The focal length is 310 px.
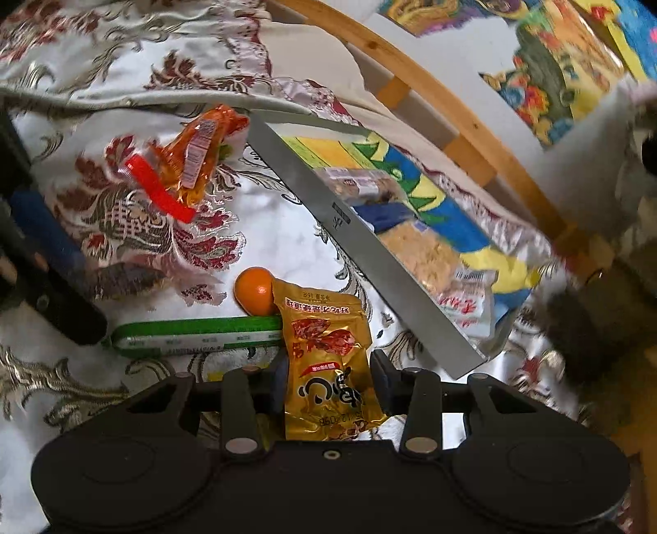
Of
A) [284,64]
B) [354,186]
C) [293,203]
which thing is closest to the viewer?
[293,203]

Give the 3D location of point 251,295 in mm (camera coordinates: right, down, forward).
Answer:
(-49, 7, 181)

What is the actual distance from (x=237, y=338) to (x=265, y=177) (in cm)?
17.4

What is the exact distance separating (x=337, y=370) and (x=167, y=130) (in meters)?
0.253

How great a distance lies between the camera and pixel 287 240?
0.767ft

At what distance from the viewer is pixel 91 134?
175mm

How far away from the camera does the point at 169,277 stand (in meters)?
0.171

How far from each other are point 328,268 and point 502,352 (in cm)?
20.8

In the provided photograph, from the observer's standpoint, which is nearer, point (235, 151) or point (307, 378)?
point (307, 378)

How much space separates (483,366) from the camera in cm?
27.1

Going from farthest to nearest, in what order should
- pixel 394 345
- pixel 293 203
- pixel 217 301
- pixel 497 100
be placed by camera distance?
pixel 497 100 > pixel 293 203 > pixel 394 345 > pixel 217 301

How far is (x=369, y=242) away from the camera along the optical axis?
24.3cm

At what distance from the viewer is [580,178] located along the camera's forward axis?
52.0cm

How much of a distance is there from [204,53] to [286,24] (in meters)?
0.240

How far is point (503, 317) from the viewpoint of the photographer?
291 millimetres

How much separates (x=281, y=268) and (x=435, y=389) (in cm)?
15.6

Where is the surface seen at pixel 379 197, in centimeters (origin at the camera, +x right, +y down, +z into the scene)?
(5.2, -9.6, 33.1)

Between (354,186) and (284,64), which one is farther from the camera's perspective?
(284,64)

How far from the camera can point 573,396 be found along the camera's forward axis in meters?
0.267

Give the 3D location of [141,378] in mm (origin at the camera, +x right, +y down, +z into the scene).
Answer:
(-91, 45, 122)

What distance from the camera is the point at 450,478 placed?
0.148 ft

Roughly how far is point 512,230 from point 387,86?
0.394 meters
